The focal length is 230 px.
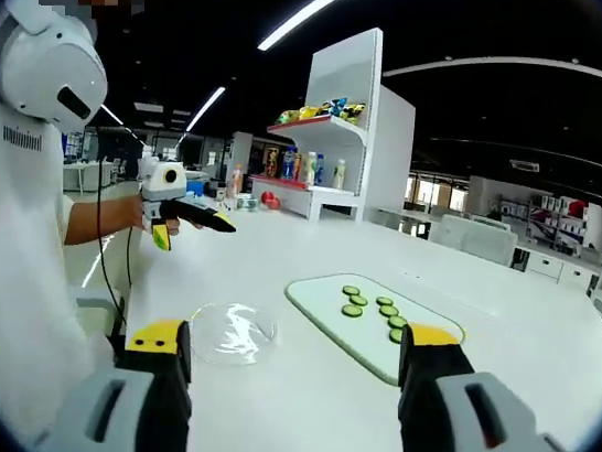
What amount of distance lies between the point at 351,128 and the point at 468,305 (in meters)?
1.044

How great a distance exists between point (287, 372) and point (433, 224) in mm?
2547

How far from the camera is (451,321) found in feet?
1.055

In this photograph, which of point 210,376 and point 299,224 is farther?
point 299,224

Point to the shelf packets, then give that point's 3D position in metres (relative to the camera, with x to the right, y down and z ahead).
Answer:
(319, 110), at (0.103, -0.635, 1.170)

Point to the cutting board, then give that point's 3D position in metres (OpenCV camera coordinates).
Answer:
[341,320], at (0.059, 0.138, 0.316)

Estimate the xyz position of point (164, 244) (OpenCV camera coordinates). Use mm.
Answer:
(-177, 26, 265)

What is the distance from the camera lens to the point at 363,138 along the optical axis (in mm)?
1226

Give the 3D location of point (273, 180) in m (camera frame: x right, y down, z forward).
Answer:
(-0.159, -0.271, 1.352)

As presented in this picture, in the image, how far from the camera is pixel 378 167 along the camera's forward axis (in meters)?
2.942

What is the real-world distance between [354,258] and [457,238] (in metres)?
0.721

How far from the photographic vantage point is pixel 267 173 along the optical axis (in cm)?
160.6

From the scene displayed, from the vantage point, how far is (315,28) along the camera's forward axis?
83.30 inches

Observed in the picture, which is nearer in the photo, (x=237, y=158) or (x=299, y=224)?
(x=299, y=224)

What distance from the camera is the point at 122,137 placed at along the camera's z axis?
4.818 m

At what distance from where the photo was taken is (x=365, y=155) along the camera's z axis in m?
1.266

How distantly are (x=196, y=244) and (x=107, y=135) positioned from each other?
23.198ft

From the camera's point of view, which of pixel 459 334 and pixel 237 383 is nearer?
pixel 237 383

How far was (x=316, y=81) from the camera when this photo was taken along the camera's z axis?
1.617 m
